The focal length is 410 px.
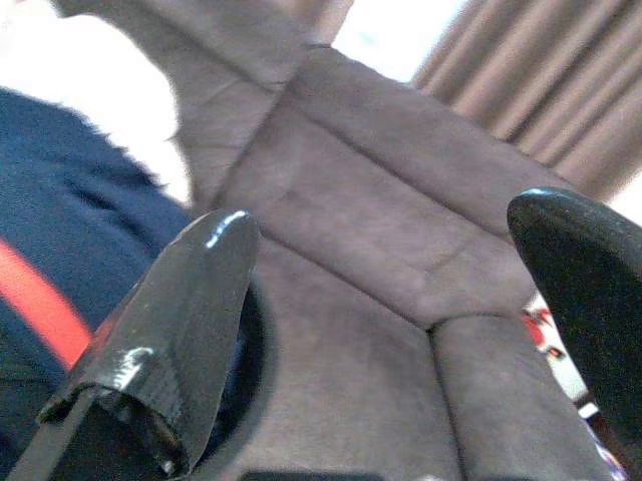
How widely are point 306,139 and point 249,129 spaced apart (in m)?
0.138

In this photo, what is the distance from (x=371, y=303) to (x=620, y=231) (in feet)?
3.030

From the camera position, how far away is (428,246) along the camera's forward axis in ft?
3.279

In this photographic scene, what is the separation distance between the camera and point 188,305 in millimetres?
62

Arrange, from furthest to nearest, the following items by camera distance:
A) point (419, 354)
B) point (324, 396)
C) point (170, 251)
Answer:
1. point (419, 354)
2. point (324, 396)
3. point (170, 251)

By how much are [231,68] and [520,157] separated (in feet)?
2.407

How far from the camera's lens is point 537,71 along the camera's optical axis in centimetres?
97.5

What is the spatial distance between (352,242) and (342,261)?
0.052 meters

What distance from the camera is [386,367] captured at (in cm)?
81.5

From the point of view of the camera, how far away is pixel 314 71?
971 mm

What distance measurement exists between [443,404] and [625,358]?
0.843 m

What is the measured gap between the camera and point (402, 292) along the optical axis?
100.1cm

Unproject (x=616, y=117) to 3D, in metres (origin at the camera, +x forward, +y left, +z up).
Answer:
(0.983, -0.720, 0.290)

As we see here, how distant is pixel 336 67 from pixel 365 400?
2.430 feet

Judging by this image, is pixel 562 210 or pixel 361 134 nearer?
pixel 562 210

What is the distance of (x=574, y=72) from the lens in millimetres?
974

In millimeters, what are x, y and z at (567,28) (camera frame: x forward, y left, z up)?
(938, -572, 485)

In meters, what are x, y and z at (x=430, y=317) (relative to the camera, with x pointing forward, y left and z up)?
(1.013, -0.273, -0.203)

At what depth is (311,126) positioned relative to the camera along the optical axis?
97.6 centimetres

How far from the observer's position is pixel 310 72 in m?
0.972

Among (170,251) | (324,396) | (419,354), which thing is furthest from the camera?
(419,354)

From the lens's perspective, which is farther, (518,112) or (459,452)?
(518,112)

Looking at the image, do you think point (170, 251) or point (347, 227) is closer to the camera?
point (170, 251)
